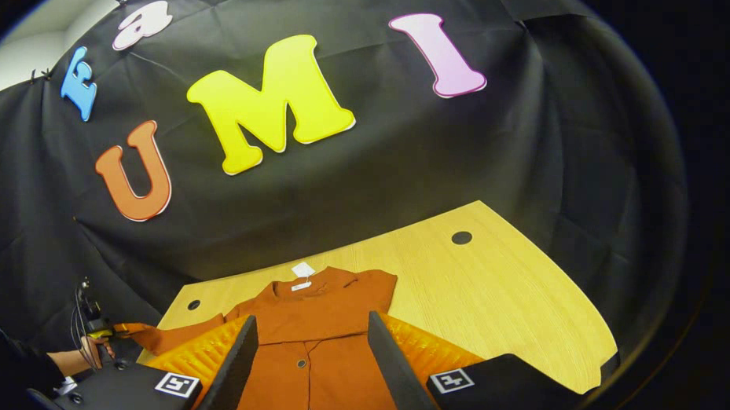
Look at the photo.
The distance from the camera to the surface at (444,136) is 68.2 cm.
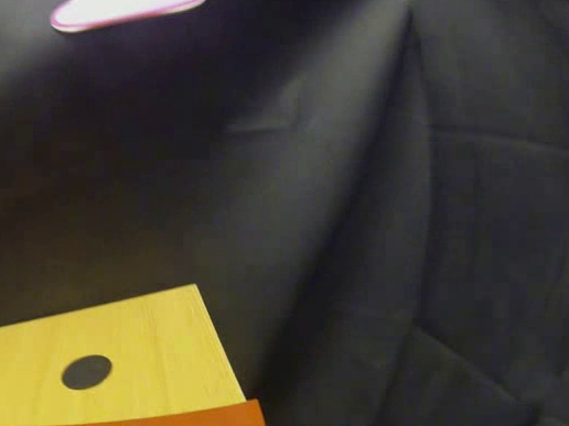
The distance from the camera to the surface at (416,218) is 49.1 cm.
